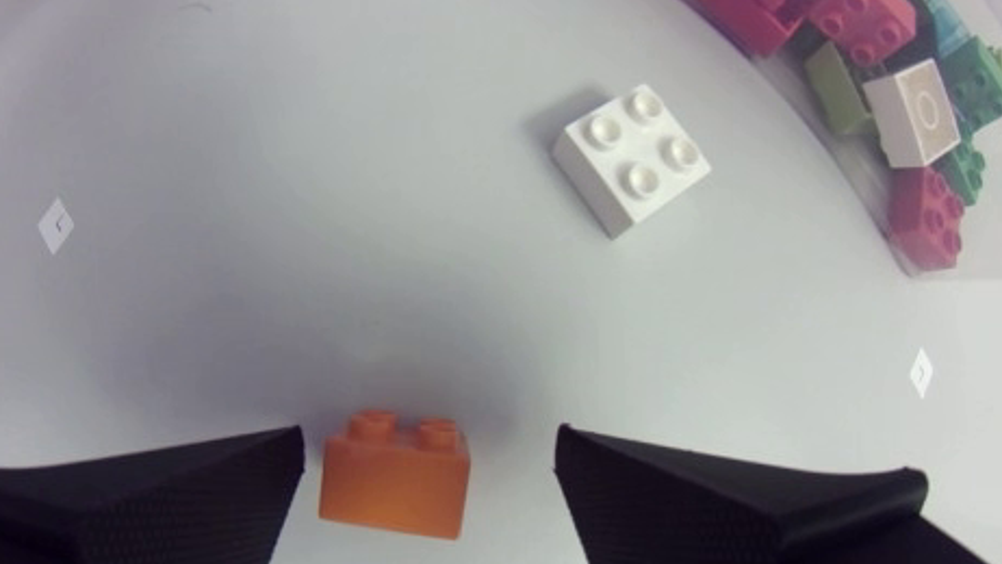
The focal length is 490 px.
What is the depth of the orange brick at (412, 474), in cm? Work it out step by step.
Actual span ≈ 3.1 cm
Edges: (323, 461), (467, 482)
Span in the image = √((467 − 323)² + (482 − 461)²) = 146 px
Depth = focal length × actual span / span in the image = 490 × 3.1 / 146 = 10.4 cm
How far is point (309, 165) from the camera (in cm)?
14.1
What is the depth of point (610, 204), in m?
0.123
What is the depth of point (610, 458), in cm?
8.1
